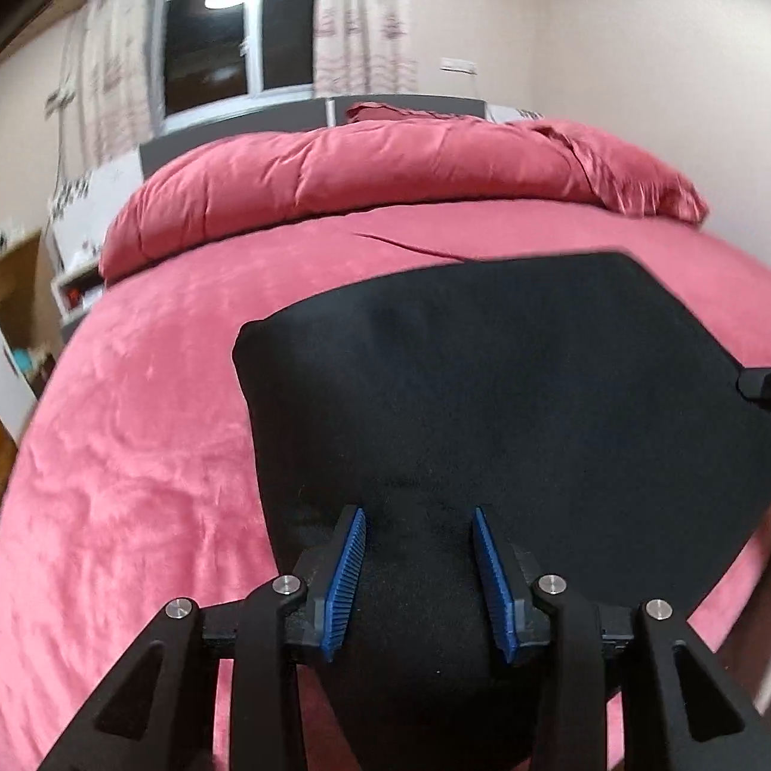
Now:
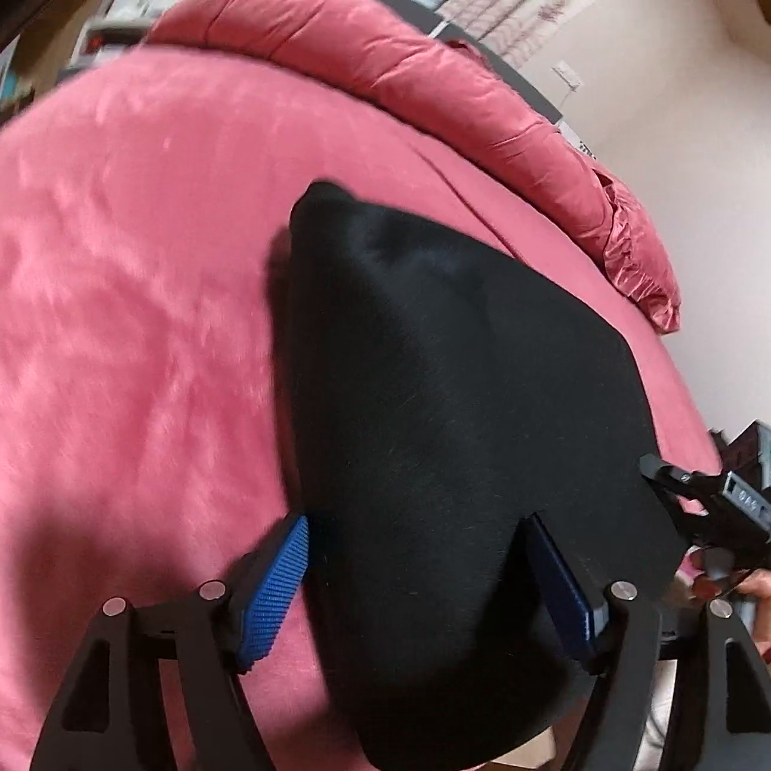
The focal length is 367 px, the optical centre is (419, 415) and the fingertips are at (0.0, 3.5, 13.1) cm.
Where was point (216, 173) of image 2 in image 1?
[191, 371]
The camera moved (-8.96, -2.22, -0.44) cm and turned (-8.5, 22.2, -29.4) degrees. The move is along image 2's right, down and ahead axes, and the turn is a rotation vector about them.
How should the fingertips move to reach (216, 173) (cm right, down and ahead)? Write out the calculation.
Match in image 1: (191, 371)
Lens distortion: large, but it mostly cancels out here
Without the rotation = (191, 371) rotated by (8.5, -22.2, 29.4) degrees = (0, 75)
Disparity in x = 0 - 216 = -216 px
Pixels from centre = 0 - 419 = -419 px
Depth = (focal length * move right - pixels from centre * move ahead) / disparity = (367 * (-8.96) - (-419) * (-0.44)) / (-216) = (-3288.32 - 184.36) / (-216) = -3472.68 / (-216) = 16.1 cm
Right of the camera: about -12.3 cm
Down from the camera: about -14.7 cm
Offset = (right, down, depth) - fingertips = (-12.3, -14.7, 16.1) - (0.0, 3.5, 13.1) = (-12.3, -18.2, 3.0) cm
Would the fingertips close on that exact spot? no
